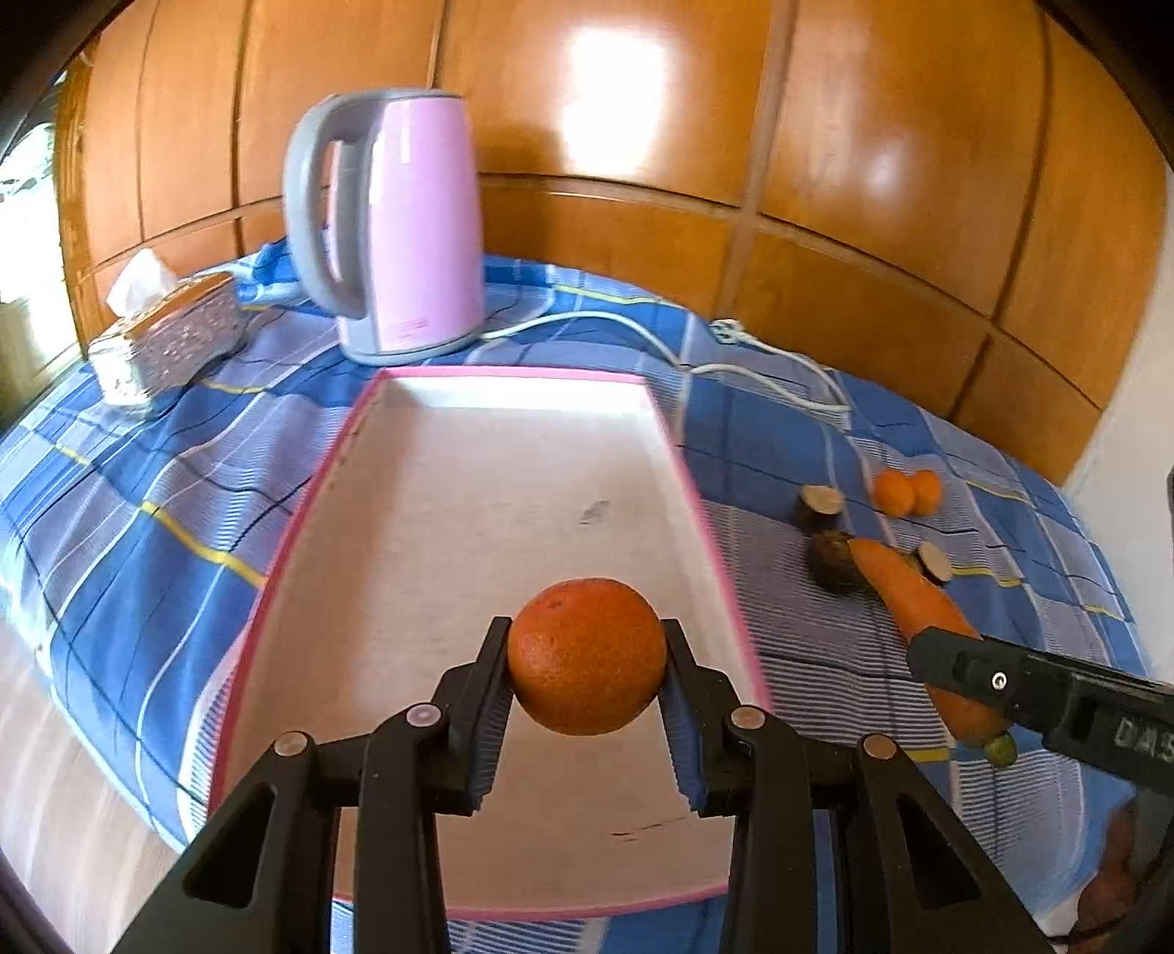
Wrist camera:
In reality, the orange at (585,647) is 36 mm wide.
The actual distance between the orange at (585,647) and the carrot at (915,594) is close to 220 mm.
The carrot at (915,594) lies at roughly 203 mm from the camera.
